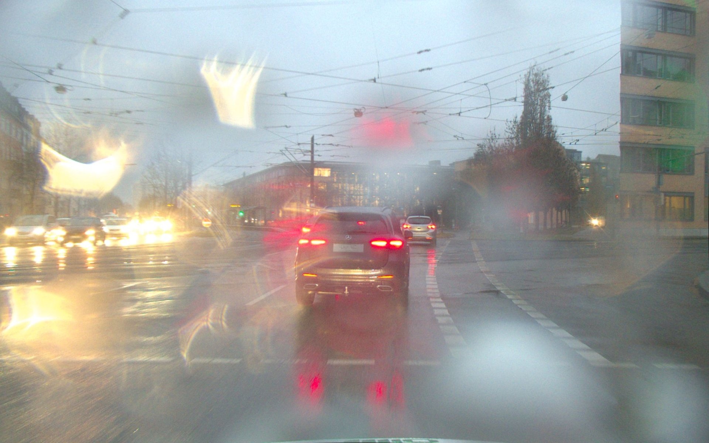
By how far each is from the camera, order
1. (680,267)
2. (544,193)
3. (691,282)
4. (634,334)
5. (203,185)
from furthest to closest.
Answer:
(544,193) > (203,185) > (680,267) > (691,282) > (634,334)

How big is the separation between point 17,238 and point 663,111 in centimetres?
4571

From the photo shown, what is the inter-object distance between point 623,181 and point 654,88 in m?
7.67

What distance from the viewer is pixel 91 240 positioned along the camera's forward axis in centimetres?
3035

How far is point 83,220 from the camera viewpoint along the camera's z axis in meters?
30.1

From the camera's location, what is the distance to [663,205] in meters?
46.8

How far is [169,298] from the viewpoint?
34.3ft

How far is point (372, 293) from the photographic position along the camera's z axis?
28.7 ft

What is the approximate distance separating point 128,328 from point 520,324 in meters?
5.30

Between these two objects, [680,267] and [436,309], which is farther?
[680,267]

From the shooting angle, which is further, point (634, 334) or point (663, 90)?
point (663, 90)

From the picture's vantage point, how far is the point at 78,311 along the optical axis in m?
8.99

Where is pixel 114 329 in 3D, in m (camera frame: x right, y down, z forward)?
(-3.20, 1.38, 7.76)

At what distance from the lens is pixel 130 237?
140 ft

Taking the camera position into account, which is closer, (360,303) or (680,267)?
(360,303)

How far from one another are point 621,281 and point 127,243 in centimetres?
3647

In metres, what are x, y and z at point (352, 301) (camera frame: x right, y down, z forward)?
(-0.11, 1.18, 8.80)

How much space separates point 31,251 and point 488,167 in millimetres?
33098

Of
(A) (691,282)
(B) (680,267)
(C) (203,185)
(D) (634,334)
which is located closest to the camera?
(D) (634,334)

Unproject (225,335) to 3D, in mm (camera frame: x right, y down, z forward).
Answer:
(-1660, 1389, 7364)

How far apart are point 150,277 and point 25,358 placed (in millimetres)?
7888

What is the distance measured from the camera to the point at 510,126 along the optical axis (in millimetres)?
45778

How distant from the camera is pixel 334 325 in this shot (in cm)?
863
